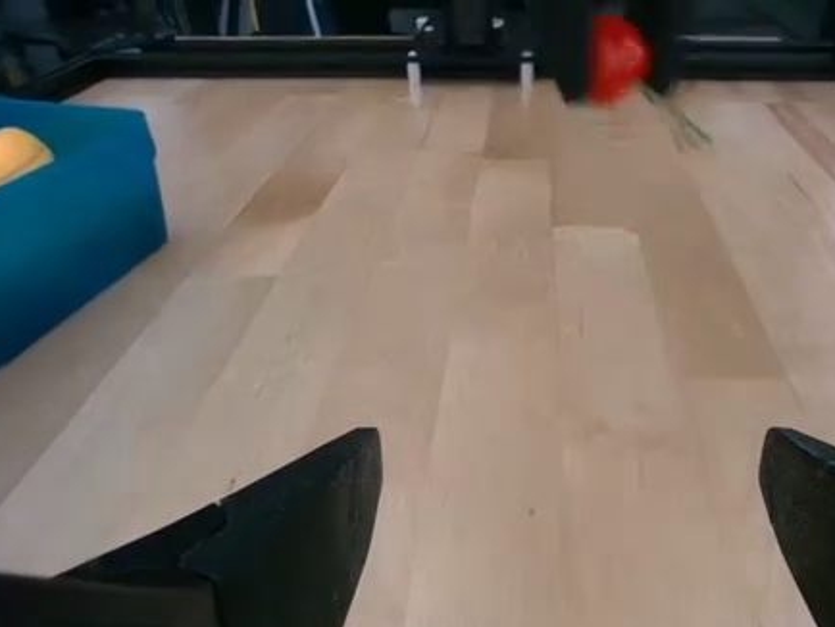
Pointing the fingers straight at the small red round toy fruit @ x=622, y=50 calls for a shift of 0.9 inches to the right and 3.0 inches up.
The gripper's remaining advance to be level with the small red round toy fruit @ x=622, y=50 is 4.1 inches.
